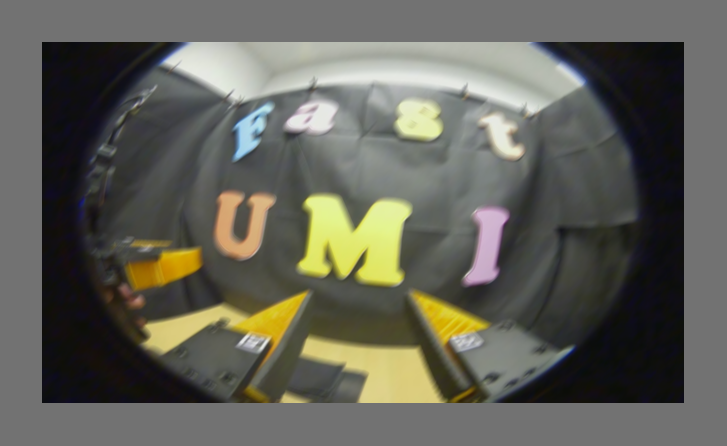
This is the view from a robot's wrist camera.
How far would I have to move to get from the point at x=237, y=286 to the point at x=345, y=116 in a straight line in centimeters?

Close to 89.4 cm.

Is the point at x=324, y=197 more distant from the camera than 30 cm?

yes

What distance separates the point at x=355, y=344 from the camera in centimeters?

It's 58.3 cm away.

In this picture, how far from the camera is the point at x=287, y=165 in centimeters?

It's about 61.7 cm away.

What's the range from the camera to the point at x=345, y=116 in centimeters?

Approximately 64.4 cm.

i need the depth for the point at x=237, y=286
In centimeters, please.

Maybe 57.5 cm.

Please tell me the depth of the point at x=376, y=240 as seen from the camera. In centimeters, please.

About 56.3 cm from the camera.

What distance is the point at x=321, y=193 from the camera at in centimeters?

Somewhere near 58.8 cm.

